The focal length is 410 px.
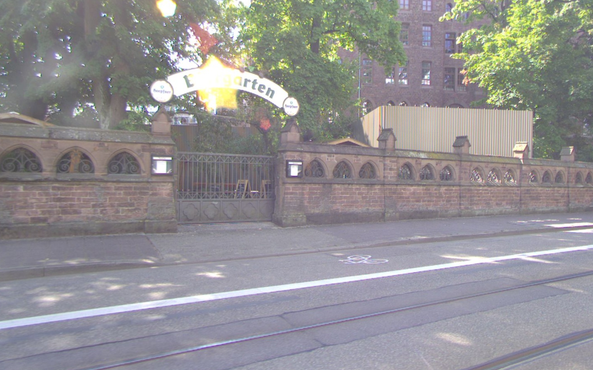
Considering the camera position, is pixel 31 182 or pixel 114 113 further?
pixel 114 113

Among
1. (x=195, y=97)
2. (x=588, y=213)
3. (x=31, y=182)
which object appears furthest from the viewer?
(x=195, y=97)

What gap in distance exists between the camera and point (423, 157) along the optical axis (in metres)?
13.9

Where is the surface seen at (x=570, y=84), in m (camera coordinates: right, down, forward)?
(12.98, -4.59, 19.03)

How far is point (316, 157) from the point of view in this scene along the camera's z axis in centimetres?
1192

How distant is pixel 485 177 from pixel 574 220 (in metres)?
4.11

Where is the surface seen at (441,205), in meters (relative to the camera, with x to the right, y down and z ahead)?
(5.14, 0.69, 14.37)

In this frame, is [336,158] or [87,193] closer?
[87,193]

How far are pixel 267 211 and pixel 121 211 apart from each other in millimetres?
3955

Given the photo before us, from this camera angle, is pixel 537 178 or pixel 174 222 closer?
pixel 174 222

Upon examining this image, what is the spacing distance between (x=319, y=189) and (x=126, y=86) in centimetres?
605

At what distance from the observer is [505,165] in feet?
52.7

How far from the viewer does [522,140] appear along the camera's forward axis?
16324 millimetres

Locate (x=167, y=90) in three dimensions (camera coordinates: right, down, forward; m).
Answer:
(-3.11, -2.20, 9.94)

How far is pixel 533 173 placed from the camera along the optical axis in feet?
56.1

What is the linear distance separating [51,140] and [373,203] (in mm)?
8820

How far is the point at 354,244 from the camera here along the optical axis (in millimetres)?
9234

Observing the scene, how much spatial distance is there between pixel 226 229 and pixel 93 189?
3100 millimetres

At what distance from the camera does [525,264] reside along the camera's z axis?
23.1 feet

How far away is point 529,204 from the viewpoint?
16.8 meters

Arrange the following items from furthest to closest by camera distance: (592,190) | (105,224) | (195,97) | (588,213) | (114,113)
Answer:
(195,97)
(592,190)
(588,213)
(114,113)
(105,224)

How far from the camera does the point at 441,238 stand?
1039cm

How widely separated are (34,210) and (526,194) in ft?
56.0
